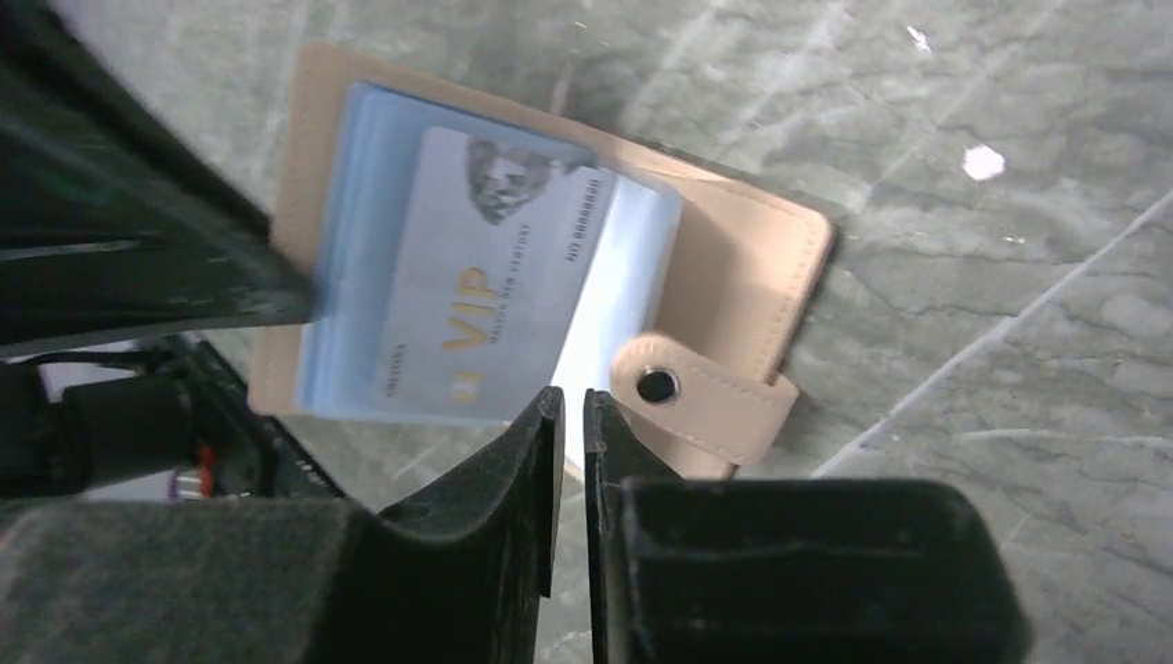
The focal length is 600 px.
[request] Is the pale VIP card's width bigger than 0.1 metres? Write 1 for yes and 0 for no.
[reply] 0
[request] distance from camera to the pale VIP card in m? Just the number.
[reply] 0.143
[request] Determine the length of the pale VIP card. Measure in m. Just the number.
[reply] 0.072
